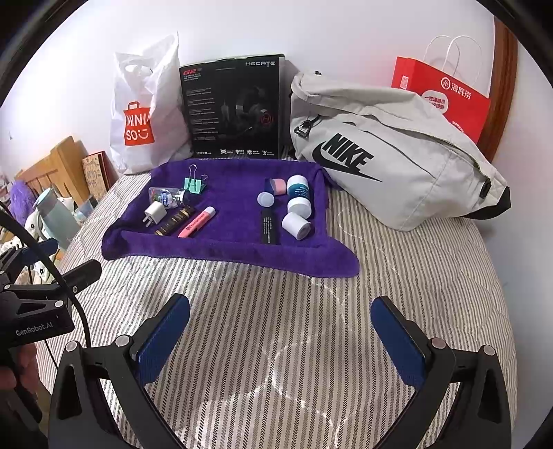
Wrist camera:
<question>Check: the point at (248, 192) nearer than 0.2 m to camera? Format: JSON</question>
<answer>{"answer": false}</answer>
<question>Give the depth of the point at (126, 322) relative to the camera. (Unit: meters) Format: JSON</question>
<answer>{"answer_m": 0.213}</answer>
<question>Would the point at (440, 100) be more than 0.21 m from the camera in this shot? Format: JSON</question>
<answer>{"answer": true}</answer>
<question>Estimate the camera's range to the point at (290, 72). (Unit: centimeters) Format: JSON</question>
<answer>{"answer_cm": 36.2}</answer>
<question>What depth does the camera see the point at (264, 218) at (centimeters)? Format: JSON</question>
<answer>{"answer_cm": 31.7}</answer>
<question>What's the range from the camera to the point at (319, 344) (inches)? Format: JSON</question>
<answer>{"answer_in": 8.3}</answer>
